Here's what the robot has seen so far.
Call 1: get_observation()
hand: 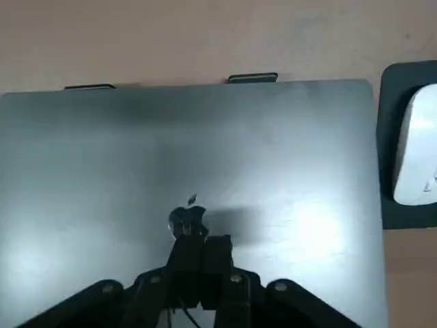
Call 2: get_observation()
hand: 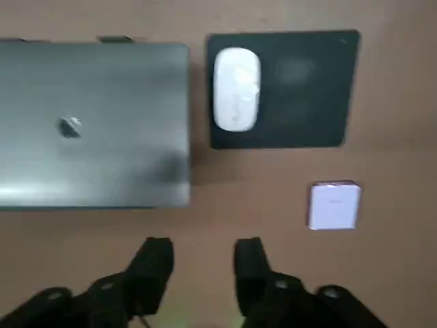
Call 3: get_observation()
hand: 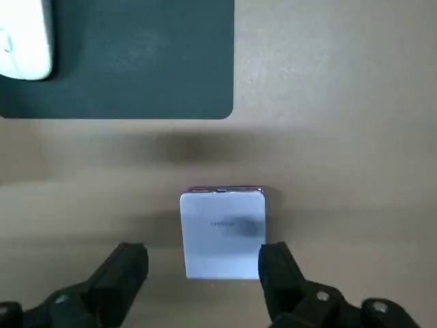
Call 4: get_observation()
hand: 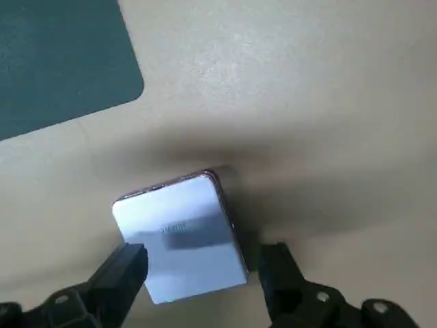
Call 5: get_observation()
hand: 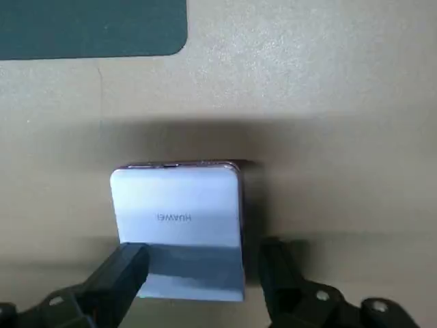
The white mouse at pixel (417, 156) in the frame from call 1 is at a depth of 227 millimeters.
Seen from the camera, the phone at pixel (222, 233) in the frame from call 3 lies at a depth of 232 millimeters.
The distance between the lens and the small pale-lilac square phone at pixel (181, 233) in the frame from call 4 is 175 millimeters.
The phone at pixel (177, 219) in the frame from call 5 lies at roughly 143 millimeters from the camera.
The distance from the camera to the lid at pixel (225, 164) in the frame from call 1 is 208 millimeters.
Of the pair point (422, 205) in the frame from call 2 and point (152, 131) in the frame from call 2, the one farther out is point (422, 205) in the frame from call 2.
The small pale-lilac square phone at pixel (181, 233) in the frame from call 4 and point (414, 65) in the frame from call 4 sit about 183 millimeters from each other.
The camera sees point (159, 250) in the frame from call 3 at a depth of 258 millimeters.
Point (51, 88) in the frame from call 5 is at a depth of 152 millimeters.
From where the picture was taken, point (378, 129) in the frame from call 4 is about 174 millimeters away.
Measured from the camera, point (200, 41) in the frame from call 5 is 139 millimeters away.
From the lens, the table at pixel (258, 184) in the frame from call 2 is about 438 millimeters away.
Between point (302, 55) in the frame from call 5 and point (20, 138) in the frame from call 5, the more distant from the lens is point (20, 138) in the frame from call 5.
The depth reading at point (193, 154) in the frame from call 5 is 154 millimeters.
